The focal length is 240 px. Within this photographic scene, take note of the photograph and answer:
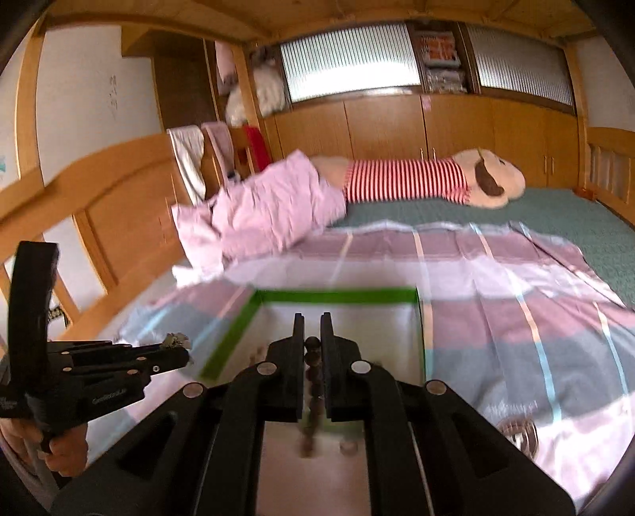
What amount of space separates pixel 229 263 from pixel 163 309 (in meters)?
0.225

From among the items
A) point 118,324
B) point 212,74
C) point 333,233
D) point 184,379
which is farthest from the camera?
point 212,74

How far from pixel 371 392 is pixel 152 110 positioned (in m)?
2.476

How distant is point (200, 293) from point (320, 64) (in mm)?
1256

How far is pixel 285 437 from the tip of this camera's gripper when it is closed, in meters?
0.225

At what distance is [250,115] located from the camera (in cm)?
112.4

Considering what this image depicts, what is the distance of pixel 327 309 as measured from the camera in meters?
0.407

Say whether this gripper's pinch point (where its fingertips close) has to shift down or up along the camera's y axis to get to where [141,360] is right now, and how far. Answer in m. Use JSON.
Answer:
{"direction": "down", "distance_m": 0.041}

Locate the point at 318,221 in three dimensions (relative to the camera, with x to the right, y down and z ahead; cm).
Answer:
(1.6, -11.6, 76.1)

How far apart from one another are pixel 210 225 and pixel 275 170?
0.304m

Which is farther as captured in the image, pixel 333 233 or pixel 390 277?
pixel 333 233

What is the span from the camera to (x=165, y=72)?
4.881 ft

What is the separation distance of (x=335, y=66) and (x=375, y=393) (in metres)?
1.413

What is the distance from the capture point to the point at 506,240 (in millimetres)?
515

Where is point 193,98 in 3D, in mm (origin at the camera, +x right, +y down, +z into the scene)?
(-1263, -1676, 1927)

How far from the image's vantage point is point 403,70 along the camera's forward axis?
916mm

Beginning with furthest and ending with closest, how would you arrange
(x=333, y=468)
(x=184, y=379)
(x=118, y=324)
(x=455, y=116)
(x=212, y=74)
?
(x=212, y=74)
(x=455, y=116)
(x=118, y=324)
(x=184, y=379)
(x=333, y=468)

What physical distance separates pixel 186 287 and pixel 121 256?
22.6 cm

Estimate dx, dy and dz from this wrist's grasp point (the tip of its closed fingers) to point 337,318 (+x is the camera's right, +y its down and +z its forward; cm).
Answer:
(4.0, 6.7, 27.9)

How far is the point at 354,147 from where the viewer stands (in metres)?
1.135

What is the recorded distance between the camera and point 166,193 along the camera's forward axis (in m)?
0.680

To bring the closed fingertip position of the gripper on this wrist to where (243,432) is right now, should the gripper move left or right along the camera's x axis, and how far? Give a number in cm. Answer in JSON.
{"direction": "left", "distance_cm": 2.0}

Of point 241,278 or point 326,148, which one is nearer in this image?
point 241,278

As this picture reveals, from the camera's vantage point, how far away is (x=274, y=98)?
1.101 metres

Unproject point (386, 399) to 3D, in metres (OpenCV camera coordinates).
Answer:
(0.022, 0.042, 0.061)

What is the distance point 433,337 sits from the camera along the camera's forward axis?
33.8cm

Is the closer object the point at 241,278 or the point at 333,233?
the point at 241,278
